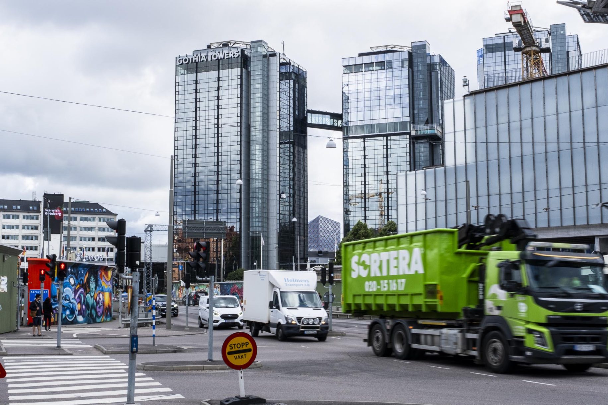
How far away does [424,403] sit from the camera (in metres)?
12.2

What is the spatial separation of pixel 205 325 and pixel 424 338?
21393 millimetres

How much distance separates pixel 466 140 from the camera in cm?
5902

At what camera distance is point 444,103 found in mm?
61697

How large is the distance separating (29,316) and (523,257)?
31.2m

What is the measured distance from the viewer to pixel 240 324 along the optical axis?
3749cm

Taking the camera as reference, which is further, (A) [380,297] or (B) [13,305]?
(B) [13,305]

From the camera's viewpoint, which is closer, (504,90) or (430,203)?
(504,90)

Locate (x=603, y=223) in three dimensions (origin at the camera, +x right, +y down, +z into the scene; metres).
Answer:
(20.01, 1.41, 49.30)

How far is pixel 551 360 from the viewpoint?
15905 millimetres

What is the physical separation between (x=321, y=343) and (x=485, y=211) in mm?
32985

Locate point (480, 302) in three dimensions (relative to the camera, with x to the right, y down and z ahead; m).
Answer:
(4.31, 2.45, 18.02)

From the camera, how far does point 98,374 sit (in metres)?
16.7

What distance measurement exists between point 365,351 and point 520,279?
8621 millimetres

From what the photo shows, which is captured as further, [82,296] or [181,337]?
[82,296]

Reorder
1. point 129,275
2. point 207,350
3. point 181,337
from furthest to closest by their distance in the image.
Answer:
point 181,337 > point 207,350 > point 129,275

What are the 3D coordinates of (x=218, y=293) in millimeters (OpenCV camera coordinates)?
(-6592, 6993, 56174)

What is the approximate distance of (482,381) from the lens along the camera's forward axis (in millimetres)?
15599

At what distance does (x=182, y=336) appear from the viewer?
32.0m

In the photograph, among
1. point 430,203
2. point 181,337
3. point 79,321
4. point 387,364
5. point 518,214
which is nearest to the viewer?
point 387,364

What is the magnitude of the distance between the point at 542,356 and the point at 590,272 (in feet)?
8.00

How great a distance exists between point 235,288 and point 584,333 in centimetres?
4724

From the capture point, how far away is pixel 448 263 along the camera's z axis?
1872 cm
